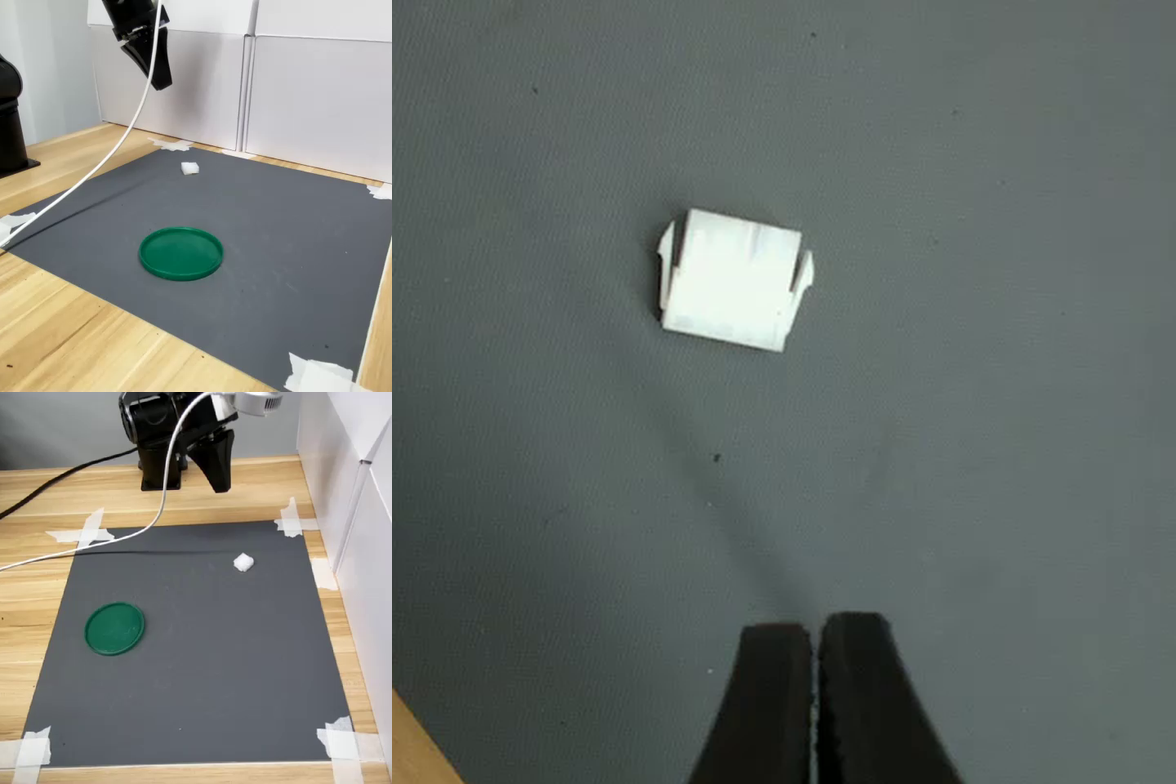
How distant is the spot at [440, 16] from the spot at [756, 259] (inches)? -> About 3 inches
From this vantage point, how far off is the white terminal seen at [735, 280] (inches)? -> About 9 inches
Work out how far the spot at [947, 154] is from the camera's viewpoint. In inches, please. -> About 10 inches
